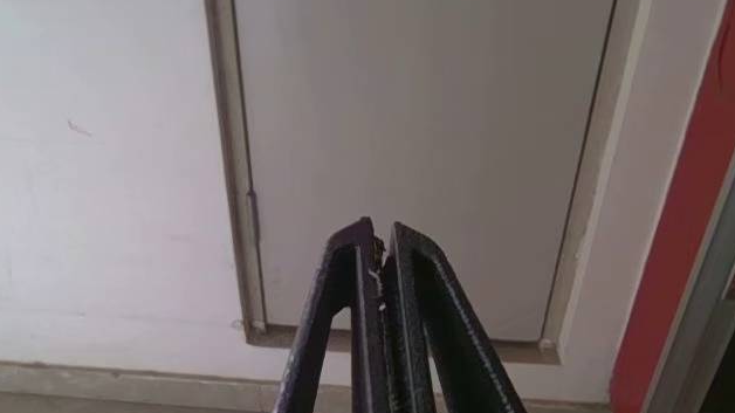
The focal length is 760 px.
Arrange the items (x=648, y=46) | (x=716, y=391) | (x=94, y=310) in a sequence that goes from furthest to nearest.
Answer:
(x=94, y=310), (x=716, y=391), (x=648, y=46)

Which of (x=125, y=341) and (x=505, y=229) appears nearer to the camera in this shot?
(x=505, y=229)

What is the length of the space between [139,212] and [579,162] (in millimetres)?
701

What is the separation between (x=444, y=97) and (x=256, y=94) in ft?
0.903

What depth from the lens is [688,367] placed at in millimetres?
1092

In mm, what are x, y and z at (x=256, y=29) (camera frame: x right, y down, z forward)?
(-157, -247, 1089)

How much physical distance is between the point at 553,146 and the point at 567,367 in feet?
1.438

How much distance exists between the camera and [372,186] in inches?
48.04

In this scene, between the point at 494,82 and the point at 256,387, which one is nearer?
the point at 494,82

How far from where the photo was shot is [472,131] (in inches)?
45.40

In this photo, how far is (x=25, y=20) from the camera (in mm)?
1071

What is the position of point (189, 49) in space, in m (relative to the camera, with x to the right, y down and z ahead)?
(-0.252, -0.220, 1.079)

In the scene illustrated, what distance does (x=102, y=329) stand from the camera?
1.413m

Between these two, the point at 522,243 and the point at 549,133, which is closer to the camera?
the point at 549,133

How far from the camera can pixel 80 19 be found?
1.063 metres

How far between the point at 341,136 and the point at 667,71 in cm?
45.7

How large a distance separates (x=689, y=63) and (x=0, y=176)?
1.047 metres

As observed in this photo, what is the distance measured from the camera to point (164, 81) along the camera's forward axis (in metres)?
1.107

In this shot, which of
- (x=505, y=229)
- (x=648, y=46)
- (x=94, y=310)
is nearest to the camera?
(x=648, y=46)

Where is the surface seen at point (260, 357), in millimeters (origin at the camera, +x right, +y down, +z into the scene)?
(-204, 286, 1419)

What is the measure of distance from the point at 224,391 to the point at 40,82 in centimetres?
68.0

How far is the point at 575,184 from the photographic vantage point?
3.922 ft

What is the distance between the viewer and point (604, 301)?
1.270 meters
